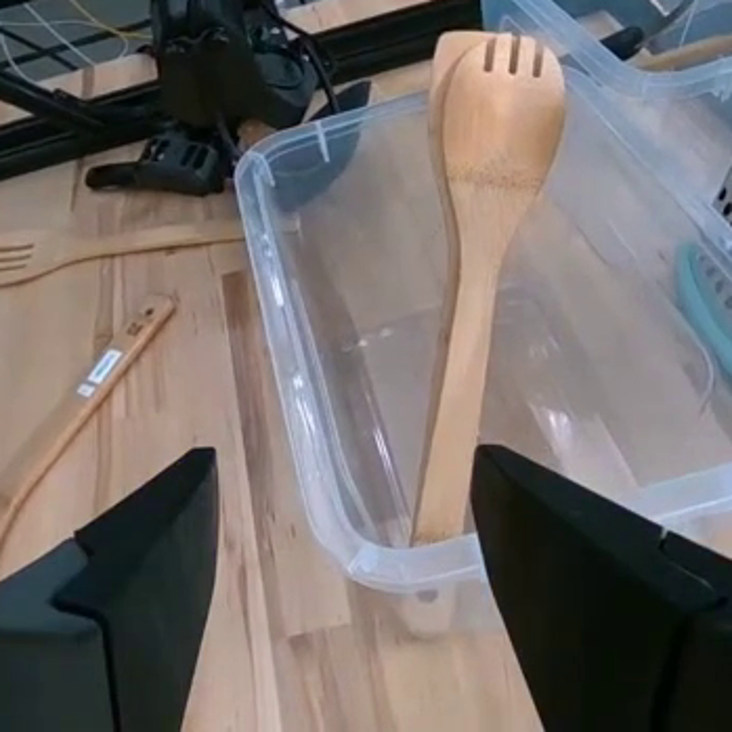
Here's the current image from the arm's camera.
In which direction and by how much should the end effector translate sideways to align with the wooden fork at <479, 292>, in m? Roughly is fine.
0.08 meters to the right
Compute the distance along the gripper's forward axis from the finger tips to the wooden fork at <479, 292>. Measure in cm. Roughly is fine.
23 centimeters
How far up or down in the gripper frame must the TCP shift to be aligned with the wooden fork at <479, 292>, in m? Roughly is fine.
0.03 meters down
